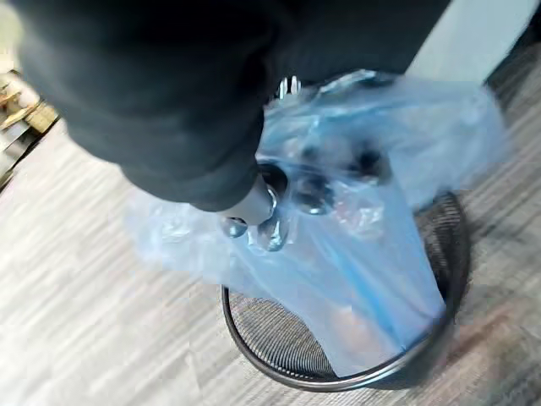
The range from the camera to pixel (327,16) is 77 millimeters.
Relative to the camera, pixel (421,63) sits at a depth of 189 millimeters.
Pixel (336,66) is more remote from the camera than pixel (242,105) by 40 millimeters.
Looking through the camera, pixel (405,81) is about 113 millimeters away.
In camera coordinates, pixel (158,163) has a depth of 61 millimeters.
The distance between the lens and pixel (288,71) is 73 millimeters.
